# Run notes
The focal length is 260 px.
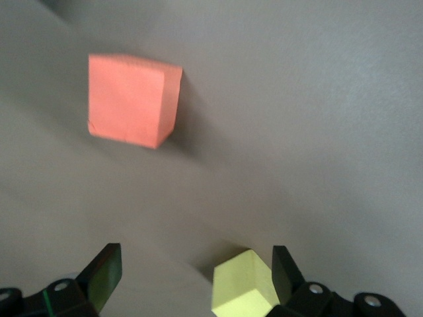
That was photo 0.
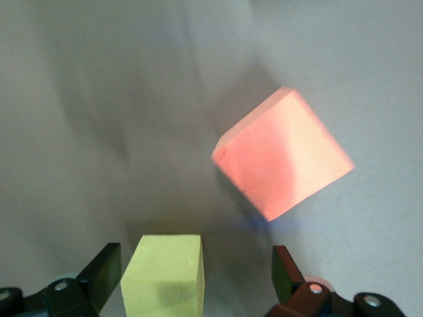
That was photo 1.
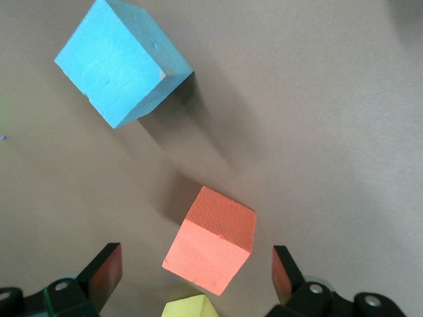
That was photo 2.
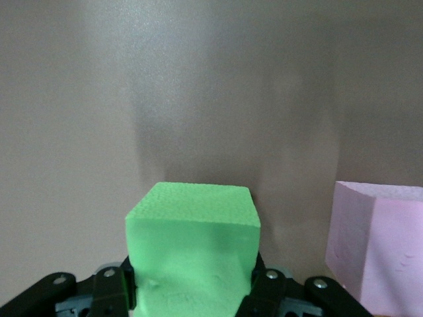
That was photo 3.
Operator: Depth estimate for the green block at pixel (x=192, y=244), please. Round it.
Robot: ~0.11 m
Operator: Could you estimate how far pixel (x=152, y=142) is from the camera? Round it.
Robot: ~0.19 m
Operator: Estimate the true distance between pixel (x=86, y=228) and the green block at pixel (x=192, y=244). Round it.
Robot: ~0.12 m
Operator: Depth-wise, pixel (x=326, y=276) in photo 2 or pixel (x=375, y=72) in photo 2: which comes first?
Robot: pixel (x=375, y=72) in photo 2
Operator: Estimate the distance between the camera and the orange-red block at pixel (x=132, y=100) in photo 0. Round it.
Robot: ~0.20 m
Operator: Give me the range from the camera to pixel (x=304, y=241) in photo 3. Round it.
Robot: ~0.19 m
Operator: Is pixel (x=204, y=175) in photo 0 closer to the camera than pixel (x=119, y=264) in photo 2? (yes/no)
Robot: no
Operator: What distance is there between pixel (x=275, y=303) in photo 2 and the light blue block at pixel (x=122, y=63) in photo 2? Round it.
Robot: ~0.29 m
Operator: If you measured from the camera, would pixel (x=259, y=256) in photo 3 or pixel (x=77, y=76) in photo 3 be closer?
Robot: pixel (x=259, y=256) in photo 3
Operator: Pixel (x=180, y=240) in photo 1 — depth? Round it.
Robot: ~0.23 m
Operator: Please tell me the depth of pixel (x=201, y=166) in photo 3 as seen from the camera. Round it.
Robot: ~0.19 m
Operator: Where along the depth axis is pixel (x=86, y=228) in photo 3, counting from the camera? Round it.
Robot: ~0.19 m
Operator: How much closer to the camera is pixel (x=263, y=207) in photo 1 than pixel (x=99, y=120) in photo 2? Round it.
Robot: 0.09 m
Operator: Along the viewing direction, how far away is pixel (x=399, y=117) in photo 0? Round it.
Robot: ~0.23 m
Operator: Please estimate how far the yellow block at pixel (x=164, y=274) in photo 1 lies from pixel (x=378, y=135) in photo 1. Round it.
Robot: ~0.20 m
